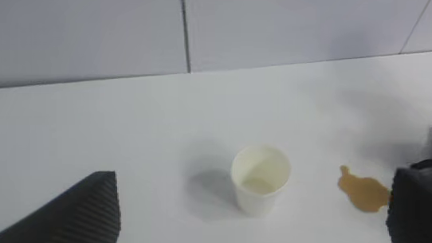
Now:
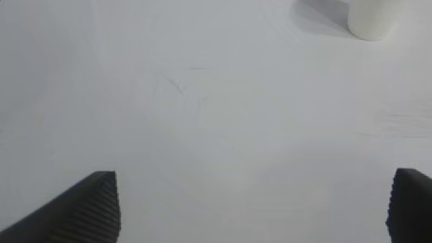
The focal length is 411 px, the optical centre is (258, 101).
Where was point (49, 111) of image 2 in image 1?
out of view
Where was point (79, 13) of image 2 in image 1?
out of view
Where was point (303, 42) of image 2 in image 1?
[198, 232]
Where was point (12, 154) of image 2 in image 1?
out of view
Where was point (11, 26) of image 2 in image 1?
out of view
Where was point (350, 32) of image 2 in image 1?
[239, 209]
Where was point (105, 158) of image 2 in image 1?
out of view
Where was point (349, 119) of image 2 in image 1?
out of view
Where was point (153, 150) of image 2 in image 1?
out of view
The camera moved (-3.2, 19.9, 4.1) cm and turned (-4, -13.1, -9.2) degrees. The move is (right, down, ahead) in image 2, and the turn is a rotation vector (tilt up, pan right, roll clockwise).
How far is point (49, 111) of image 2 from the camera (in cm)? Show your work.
Match in image 1: out of view, so can't triangulate
Depth by eye ≈ 43.6 cm
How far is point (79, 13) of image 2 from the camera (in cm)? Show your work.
Match in image 1: out of view, so can't triangulate
Depth by eye ≈ 52.5 cm
